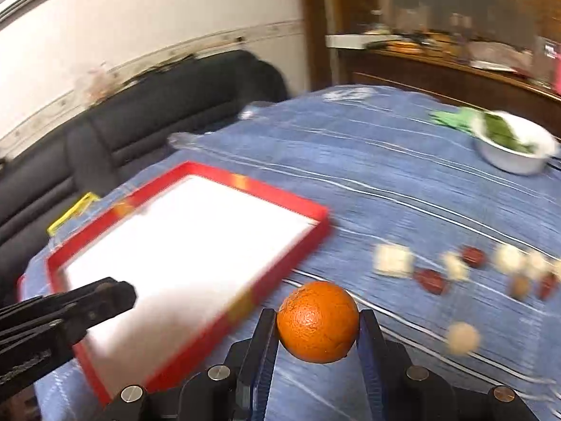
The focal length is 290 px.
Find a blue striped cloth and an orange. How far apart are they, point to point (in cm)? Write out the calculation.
Blue striped cloth: pixel (415, 166), depth ≈ 37.4 cm
Orange: pixel (318, 321), depth ≈ 10.3 cm
Offset across the image ≈ 19.4 cm
Depth offset = 37.4 - 10.3 = 27.1 cm
Distance = sqrt(offset across the image^2 + depth offset^2) = sqrt(19.4^2 + 27.1^2) = 33.3 cm
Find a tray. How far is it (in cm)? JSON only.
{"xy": [271, 192], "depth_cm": 31.9}
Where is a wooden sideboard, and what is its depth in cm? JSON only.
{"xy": [486, 79], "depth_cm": 61.0}
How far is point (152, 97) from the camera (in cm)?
98.9
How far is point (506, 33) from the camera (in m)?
0.612
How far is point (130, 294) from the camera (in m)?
0.160
